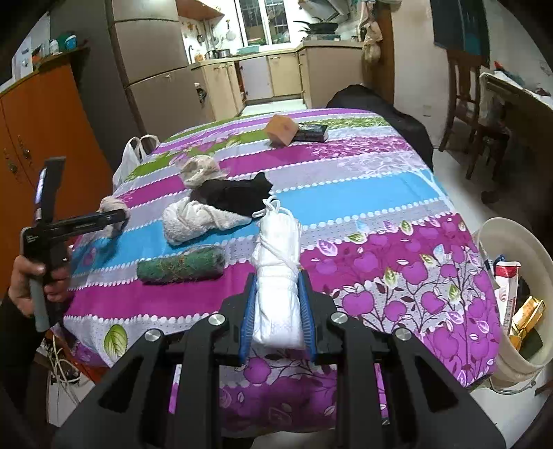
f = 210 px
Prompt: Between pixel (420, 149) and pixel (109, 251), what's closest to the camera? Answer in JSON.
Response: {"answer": "pixel (109, 251)"}

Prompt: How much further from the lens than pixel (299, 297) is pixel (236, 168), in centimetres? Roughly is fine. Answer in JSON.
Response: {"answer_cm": 20}

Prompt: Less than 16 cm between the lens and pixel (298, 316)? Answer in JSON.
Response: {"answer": true}

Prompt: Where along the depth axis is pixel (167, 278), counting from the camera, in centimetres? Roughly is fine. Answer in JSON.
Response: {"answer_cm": 17}

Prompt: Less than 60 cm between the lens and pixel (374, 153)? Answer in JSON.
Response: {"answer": true}

